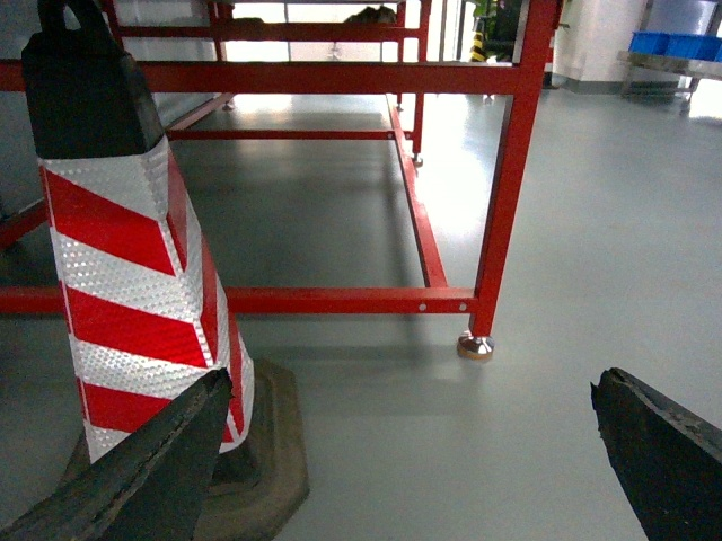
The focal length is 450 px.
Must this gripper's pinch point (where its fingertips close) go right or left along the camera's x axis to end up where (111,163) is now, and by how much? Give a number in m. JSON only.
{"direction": "left", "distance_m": 0.272}

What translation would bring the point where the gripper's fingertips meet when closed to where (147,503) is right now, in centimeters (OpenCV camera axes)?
(-4.3, 1.1, -3.3)

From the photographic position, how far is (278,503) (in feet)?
2.15

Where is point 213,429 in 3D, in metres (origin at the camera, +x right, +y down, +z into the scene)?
(-0.031, 0.030, 0.090)

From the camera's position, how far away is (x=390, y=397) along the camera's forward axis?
0.88 m

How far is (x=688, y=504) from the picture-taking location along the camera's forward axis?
0.248 ft

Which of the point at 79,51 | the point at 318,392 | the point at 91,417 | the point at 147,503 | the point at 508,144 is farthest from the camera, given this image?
the point at 318,392

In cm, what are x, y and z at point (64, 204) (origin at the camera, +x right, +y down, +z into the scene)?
(-31.5, -7.8, 46.6)

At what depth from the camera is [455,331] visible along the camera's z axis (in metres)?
1.05

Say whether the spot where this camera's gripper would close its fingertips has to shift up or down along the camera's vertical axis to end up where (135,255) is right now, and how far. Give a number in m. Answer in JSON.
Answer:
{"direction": "up", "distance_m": 0.050}

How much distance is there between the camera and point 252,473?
67.6 cm

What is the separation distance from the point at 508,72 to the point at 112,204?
0.56 metres

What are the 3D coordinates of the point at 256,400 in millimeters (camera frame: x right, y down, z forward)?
(-200, 215, 805)

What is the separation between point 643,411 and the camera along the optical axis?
85mm

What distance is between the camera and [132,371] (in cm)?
55.3

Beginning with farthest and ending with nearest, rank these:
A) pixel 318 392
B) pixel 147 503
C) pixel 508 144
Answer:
1. pixel 318 392
2. pixel 508 144
3. pixel 147 503

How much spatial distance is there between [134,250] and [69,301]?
0.316 feet

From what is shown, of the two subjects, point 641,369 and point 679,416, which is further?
point 641,369

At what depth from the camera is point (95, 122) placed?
44.5cm

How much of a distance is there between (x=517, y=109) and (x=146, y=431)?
28.72 inches

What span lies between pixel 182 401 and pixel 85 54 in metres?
0.48

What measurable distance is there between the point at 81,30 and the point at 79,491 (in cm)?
51.9

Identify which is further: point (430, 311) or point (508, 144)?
point (430, 311)

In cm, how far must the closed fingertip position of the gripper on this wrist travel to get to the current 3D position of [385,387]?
82.3

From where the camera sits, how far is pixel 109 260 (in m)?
0.50

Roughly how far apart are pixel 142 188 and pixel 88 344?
0.659ft

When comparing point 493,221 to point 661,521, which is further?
point 493,221
